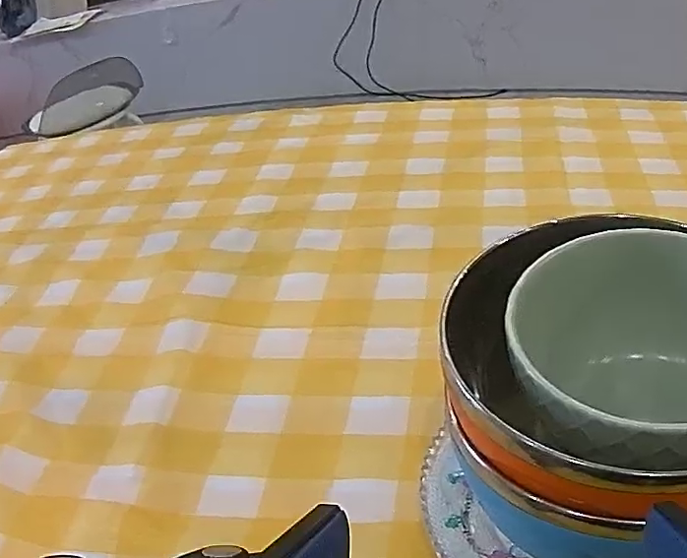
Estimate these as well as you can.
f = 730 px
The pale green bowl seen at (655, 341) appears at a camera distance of 24.0 centimeters.
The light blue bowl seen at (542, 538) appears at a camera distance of 20.4 centimeters.
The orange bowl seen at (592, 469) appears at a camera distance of 17.4 centimeters.
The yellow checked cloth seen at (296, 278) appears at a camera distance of 46.1 centimeters.
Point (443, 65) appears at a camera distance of 174.0 centimeters.
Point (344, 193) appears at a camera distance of 54.7 centimeters.
